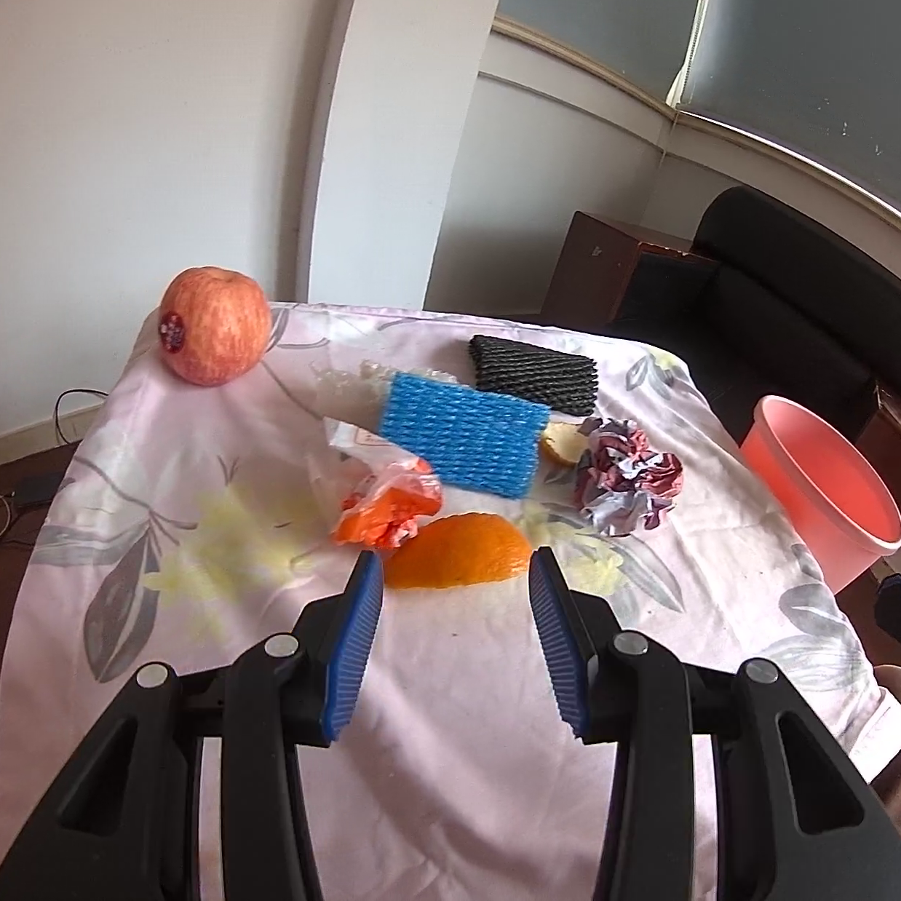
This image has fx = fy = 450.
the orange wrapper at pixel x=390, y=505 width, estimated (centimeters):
4.8
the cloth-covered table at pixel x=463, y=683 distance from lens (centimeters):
17.2
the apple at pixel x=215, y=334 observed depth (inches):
9.5
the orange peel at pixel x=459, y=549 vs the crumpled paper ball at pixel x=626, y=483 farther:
crumpled paper ball
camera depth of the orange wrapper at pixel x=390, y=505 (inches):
7.5
